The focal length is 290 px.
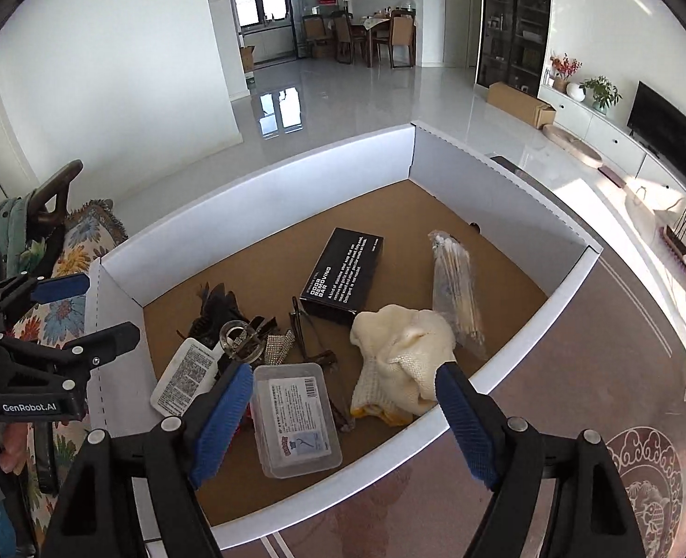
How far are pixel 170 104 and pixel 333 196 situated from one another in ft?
5.473

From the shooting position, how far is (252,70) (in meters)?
2.953

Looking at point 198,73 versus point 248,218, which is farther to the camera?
point 198,73

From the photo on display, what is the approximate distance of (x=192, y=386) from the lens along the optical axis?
22.5 cm

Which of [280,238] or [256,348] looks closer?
[256,348]

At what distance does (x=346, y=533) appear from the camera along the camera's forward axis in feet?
0.539

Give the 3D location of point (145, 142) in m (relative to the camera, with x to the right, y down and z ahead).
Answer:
(-1.230, -0.871, 1.330)

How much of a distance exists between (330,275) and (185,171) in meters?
1.857

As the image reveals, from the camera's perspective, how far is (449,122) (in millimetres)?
1908

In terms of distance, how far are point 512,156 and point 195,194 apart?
2.008 meters

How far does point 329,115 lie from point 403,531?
2.458 metres

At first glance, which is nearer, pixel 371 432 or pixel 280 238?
pixel 371 432

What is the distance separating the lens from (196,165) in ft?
5.441

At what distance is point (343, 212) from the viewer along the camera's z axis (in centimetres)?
38.5

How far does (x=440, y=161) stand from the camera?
1.161ft

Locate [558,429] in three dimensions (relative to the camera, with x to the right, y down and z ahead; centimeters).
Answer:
(21.5, 14.7, 19.4)

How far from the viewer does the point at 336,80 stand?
2801 mm

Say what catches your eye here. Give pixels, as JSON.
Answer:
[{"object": "patterned table", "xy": [592, 365]}]
